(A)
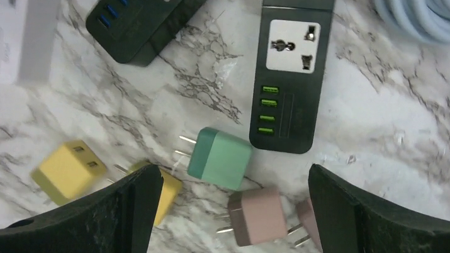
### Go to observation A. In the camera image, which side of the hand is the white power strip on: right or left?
left

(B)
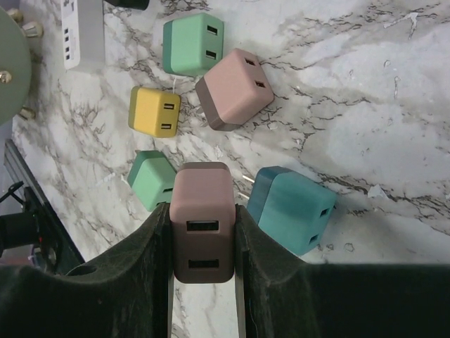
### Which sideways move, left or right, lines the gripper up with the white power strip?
left

